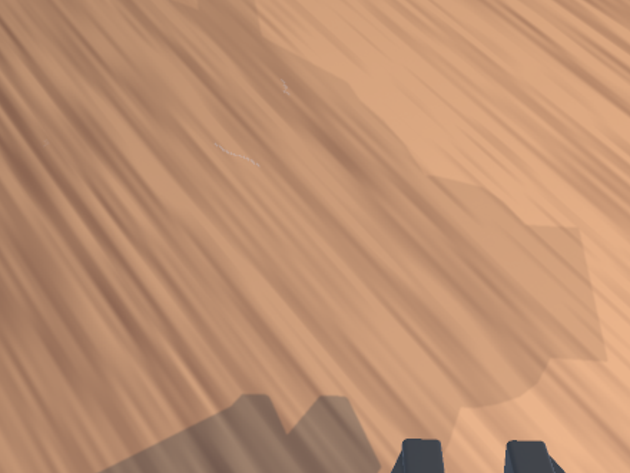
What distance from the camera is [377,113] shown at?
251 millimetres

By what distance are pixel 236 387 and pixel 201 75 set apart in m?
0.11

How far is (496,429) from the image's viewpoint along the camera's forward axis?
200mm

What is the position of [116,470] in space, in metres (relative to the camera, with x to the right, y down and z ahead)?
(-0.051, 0.061, 0.207)

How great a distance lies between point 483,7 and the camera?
267 millimetres

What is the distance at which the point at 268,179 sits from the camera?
0.24m

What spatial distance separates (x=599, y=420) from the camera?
19.7 cm

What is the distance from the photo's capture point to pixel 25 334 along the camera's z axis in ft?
0.75

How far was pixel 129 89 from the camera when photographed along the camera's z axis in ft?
0.88

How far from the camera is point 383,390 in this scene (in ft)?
0.68

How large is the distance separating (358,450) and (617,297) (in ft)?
0.27

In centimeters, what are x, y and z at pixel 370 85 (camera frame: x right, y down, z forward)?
(1.8, -5.0, 25.7)

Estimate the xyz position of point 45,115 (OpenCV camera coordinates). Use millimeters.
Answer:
(-92, -41, 268)

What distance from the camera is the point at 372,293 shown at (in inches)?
8.73
